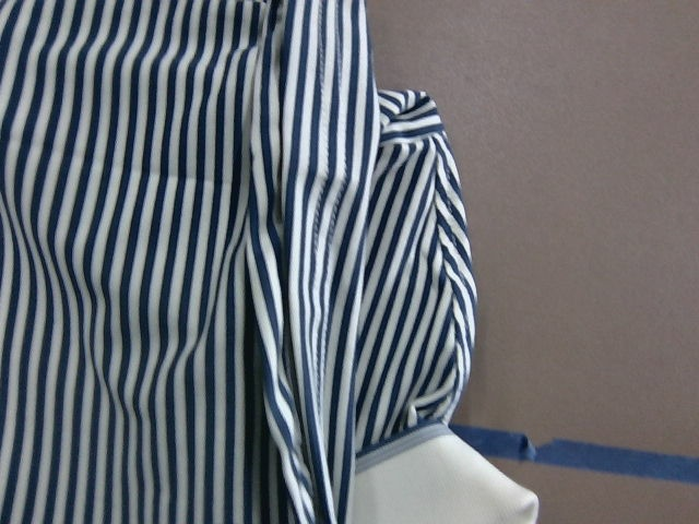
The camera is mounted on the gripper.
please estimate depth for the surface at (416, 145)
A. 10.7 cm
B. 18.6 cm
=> B. 18.6 cm
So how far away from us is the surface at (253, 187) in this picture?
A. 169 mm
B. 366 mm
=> A. 169 mm
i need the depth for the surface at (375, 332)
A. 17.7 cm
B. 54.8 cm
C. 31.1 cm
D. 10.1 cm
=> A. 17.7 cm
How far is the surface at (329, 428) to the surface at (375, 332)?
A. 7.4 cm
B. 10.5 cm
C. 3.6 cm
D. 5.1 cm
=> C. 3.6 cm
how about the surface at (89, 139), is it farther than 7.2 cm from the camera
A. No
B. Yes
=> B. Yes
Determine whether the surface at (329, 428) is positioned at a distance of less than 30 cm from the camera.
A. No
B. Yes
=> B. Yes
